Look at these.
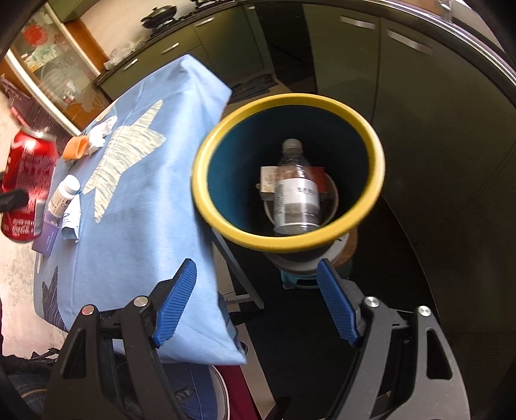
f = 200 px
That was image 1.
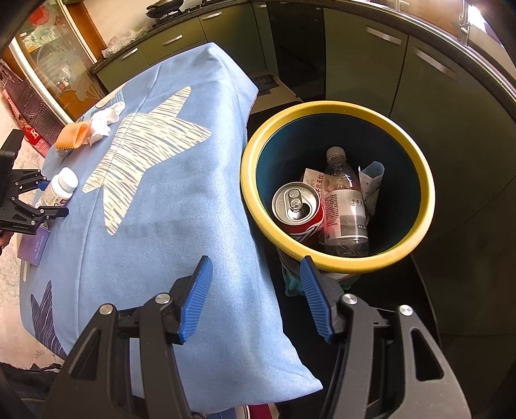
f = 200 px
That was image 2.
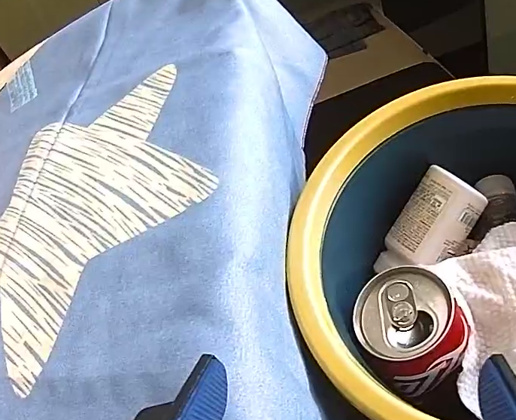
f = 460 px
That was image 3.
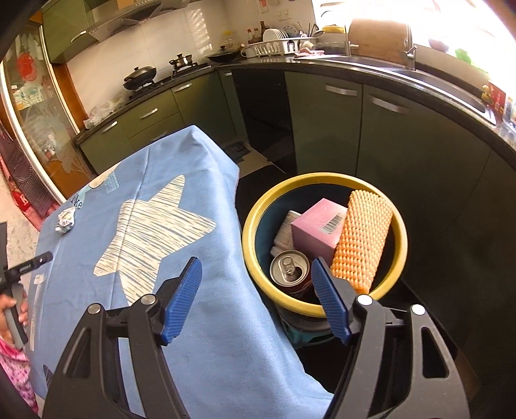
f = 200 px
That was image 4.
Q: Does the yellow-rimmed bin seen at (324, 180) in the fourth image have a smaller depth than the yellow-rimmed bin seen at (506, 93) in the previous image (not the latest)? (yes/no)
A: No.
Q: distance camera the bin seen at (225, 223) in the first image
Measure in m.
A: 0.199
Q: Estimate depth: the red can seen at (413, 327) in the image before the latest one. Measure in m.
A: 0.222
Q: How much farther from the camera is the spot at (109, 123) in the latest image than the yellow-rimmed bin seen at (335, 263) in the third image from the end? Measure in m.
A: 0.938
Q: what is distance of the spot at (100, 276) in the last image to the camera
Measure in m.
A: 0.214
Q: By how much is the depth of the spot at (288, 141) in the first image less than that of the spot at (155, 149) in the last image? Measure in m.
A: 0.082
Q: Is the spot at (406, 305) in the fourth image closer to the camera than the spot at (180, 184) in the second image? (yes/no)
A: No.
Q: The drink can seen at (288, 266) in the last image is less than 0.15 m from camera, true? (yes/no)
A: No.
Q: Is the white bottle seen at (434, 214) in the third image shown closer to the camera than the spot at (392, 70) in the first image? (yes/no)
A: Yes.
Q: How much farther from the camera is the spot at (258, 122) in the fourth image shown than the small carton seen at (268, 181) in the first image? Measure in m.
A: 0.865
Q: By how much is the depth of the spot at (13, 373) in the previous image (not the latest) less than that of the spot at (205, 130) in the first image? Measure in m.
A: 0.093
